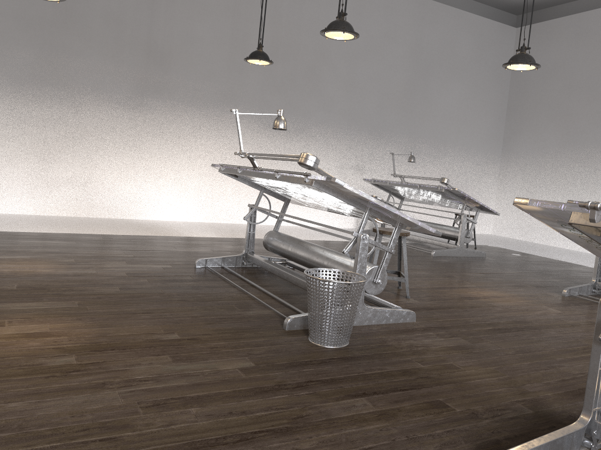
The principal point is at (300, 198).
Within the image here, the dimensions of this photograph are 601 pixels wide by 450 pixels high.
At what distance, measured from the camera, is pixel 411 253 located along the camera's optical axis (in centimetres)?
683

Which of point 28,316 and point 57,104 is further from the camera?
point 57,104

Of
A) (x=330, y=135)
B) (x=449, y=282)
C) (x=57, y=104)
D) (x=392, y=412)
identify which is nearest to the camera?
(x=392, y=412)

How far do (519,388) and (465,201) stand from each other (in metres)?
4.77

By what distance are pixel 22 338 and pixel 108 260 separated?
6.60ft

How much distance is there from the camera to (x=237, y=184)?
8188mm

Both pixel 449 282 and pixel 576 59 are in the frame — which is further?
pixel 576 59

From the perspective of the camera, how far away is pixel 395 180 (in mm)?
9687

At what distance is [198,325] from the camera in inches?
116

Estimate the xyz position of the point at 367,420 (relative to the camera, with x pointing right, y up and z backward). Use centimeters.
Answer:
(26, -86, -199)

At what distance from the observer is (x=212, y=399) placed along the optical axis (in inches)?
80.2

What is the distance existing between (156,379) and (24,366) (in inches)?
21.7

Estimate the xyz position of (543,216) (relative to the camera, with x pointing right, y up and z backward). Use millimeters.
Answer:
(862, -66, -1847)

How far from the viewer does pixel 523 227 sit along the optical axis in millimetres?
10386

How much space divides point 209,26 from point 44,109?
8.54 feet

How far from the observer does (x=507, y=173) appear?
1080 centimetres

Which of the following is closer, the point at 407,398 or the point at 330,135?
the point at 407,398

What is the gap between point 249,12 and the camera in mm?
8012

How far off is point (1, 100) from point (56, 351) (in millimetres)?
5337

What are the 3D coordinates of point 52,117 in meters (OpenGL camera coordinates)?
(-3.27, 1.06, -6.85)

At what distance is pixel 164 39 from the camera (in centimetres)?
744

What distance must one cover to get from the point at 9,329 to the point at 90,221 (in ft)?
14.6

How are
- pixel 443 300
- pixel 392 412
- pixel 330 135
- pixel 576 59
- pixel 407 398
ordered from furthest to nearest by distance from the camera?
pixel 576 59
pixel 330 135
pixel 443 300
pixel 407 398
pixel 392 412
